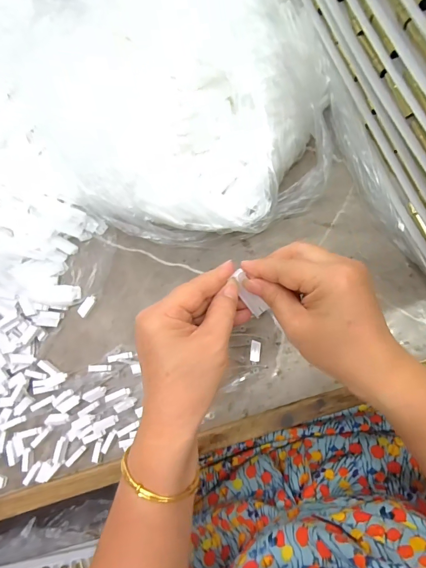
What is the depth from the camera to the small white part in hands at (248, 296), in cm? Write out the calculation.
Opposite edges: (233, 273), (262, 314)
Actual span parallel to the image plane ~ 4.0 cm
Span in pixels = sqrt((262 - 233)**2 + (314 - 273)**2) = 50 px
Focal length ~ 360 px
Depth = focal length * actual span / span in pixels = 360 * 4.0 / 50 = 28.8 cm
